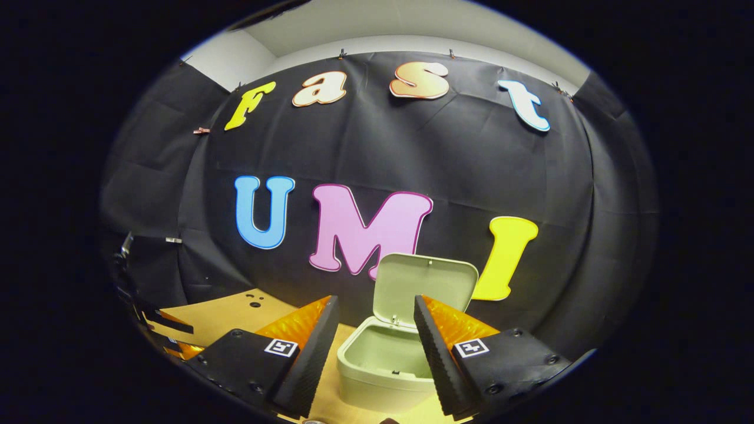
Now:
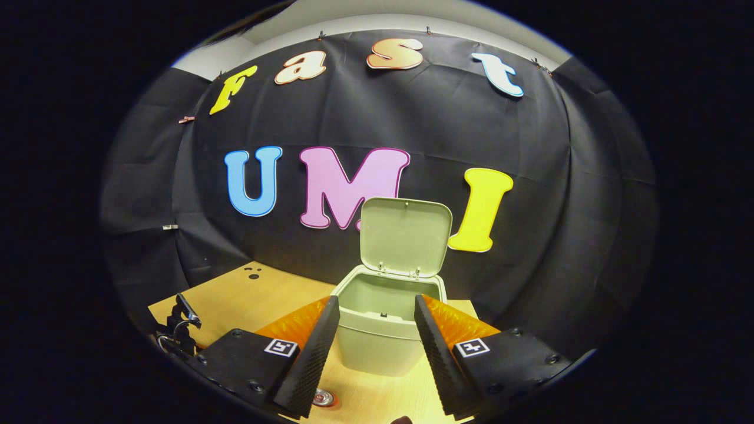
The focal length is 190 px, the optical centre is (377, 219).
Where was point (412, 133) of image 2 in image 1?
[435, 175]
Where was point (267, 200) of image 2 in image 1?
[276, 234]
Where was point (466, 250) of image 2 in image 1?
[484, 299]
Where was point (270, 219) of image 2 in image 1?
[277, 253]
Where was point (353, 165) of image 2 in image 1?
[370, 208]
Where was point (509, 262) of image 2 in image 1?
[524, 306]
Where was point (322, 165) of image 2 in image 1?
[336, 206]
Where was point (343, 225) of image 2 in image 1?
[354, 270]
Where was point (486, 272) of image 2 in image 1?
[500, 318]
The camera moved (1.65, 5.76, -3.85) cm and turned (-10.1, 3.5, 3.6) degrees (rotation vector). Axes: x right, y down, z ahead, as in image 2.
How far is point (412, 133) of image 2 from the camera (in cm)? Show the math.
Match in image 1: (435, 175)
Lens distortion: too large to triangulate
Depth: about 48.1 cm
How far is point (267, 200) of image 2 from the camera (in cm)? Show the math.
Match in image 1: (276, 234)
Lens distortion: too large to triangulate
Depth: about 60.8 cm
